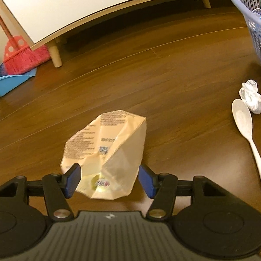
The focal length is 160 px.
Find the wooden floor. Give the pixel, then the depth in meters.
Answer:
(169, 61), 0.355 meters

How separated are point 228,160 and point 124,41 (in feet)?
1.477

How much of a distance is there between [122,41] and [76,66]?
0.170 m

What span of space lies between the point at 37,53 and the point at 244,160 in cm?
76.1

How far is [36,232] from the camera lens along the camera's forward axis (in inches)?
1.68

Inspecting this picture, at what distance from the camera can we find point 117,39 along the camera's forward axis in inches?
19.27

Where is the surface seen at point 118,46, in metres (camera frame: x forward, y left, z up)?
(0.457, 0.032, 0.261)

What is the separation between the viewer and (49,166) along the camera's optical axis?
11.39 inches

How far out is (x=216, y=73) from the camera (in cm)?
29.7

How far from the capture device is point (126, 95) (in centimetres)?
33.1

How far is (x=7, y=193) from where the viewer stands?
67mm

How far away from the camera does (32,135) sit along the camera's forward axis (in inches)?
13.92

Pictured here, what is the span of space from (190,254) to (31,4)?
0.537 meters

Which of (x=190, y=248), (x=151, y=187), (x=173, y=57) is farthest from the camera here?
(x=173, y=57)

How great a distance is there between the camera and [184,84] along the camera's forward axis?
30.5cm

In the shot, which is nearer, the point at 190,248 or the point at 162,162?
the point at 190,248

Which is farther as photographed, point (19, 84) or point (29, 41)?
point (19, 84)

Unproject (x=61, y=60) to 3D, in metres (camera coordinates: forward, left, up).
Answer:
(0.497, 0.240, 0.251)
